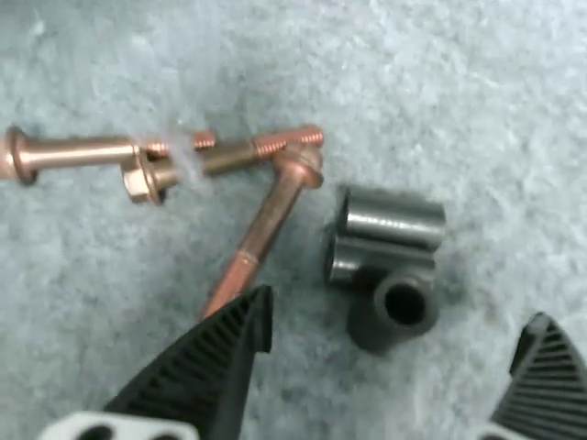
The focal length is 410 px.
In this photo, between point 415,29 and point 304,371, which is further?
point 415,29

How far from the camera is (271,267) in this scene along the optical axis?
0.146 meters

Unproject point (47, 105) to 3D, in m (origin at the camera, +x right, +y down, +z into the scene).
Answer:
(-0.100, -0.044, 0.161)

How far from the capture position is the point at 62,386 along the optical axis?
0.125 m

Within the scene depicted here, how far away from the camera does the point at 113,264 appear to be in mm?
141

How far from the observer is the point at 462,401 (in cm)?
13.4

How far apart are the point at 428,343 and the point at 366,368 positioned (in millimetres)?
23

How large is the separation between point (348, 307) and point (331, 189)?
0.046 meters

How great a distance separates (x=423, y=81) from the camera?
0.186 meters

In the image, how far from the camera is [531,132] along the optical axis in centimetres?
18.1

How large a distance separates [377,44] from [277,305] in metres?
0.130

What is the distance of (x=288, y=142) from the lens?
0.522 feet

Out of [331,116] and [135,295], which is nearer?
[135,295]

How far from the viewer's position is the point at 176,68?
0.574 ft

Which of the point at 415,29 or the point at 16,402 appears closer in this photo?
the point at 16,402

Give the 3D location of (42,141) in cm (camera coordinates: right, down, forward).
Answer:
(-9.4, -2.8, 14.8)

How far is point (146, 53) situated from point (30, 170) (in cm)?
6.7
